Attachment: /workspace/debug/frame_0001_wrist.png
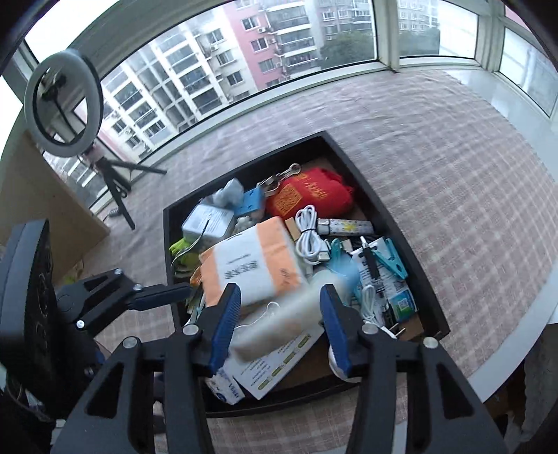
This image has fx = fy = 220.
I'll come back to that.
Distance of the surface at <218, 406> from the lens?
about 0.202 m
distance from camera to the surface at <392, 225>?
about 0.237 m
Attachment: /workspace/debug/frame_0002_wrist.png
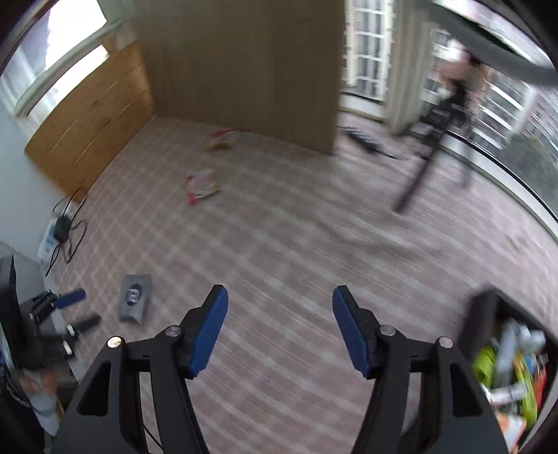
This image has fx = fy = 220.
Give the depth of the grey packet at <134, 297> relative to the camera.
about 0.253 m
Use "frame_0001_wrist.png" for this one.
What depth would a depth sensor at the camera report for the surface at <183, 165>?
about 0.475 m
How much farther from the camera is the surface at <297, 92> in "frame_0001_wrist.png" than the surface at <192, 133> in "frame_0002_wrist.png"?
0.083 m
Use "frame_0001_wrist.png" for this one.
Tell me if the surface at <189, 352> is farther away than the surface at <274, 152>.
no
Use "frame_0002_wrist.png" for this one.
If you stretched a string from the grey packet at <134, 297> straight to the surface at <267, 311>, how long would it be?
about 0.201 m
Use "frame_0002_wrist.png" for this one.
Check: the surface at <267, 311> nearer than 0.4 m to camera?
yes
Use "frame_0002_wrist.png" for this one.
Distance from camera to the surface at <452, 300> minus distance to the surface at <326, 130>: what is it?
about -0.092 m
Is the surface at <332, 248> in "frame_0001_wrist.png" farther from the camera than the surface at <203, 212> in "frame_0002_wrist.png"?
no
